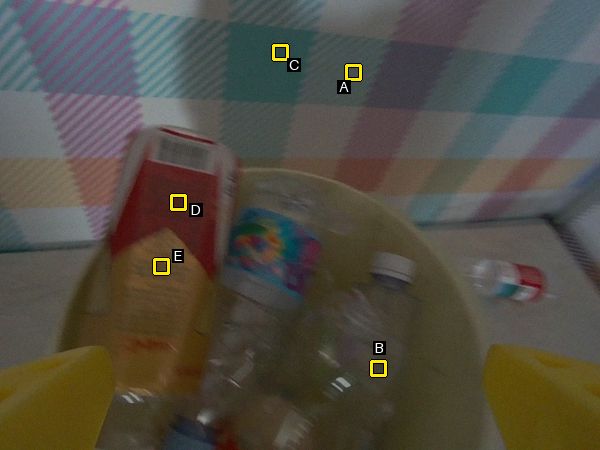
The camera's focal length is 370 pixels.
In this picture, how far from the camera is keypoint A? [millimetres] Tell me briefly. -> About 422 millimeters.
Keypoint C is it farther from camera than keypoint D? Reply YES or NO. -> YES
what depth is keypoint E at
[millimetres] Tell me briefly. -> Roughly 185 millimeters from the viewpoint.
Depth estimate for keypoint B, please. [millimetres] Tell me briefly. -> About 263 millimeters.
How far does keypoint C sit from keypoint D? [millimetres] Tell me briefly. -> About 256 millimeters, straight-line.
